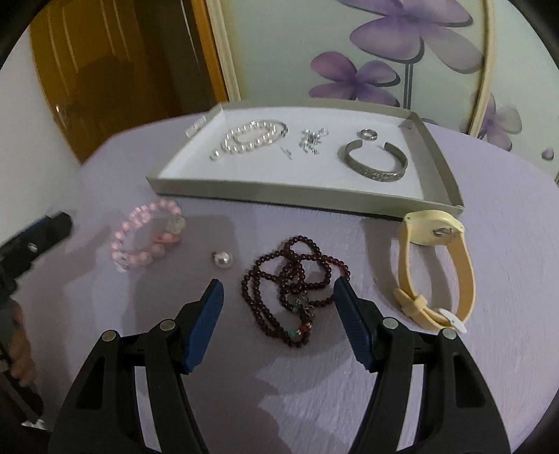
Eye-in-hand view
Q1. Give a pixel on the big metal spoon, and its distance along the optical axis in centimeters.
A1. No big metal spoon in view, so I can't say.

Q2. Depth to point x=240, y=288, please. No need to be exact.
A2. 14 centimeters.

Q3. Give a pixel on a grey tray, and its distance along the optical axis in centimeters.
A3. x=280, y=198, 17 centimeters

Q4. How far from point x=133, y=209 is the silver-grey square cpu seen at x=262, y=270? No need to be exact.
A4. I don't see the silver-grey square cpu anywhere in the frame.

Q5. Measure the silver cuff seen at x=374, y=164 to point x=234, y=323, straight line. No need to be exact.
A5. 19 centimeters.

